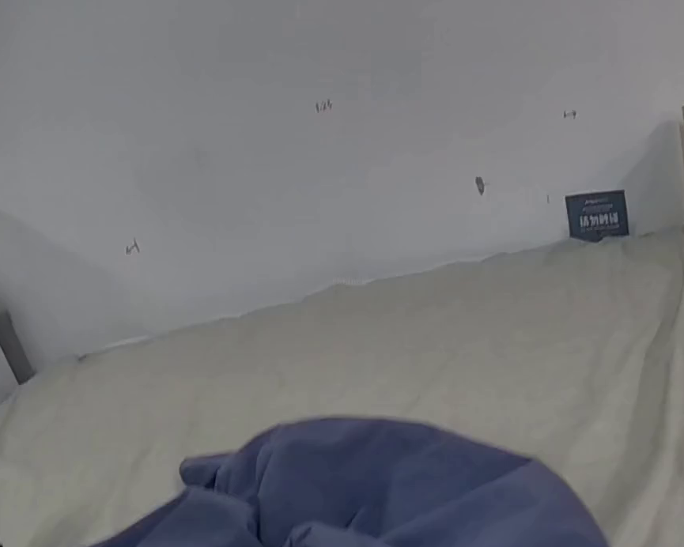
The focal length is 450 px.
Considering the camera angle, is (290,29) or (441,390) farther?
(290,29)

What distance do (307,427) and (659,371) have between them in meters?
0.36

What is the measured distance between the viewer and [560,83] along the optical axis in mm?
1038

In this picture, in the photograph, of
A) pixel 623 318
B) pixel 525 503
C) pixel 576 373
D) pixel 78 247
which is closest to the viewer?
pixel 525 503

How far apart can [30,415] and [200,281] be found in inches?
23.21

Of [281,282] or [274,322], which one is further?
[281,282]

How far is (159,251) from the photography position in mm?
1255

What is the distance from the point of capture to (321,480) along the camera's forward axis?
1.025 ft

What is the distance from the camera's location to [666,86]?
38.85 inches

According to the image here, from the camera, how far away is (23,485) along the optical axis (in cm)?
50.4

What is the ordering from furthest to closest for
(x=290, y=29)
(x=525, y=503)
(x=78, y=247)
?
1. (x=78, y=247)
2. (x=290, y=29)
3. (x=525, y=503)

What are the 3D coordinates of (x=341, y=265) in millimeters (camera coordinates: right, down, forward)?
(-2, -21, 1203)

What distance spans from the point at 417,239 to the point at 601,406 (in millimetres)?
835

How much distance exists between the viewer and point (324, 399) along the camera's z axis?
513 millimetres

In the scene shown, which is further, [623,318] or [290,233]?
[290,233]

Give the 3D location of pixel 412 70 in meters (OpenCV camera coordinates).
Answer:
(0.165, -0.522, 1.082)

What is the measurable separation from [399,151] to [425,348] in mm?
684

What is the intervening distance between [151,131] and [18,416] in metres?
0.81

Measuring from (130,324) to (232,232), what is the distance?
44.9 centimetres

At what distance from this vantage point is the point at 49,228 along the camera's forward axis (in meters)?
1.28

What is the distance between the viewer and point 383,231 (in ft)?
3.84

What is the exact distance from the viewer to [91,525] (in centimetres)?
37.8

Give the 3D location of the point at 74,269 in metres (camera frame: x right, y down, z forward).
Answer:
(-0.848, -0.063, 1.300)
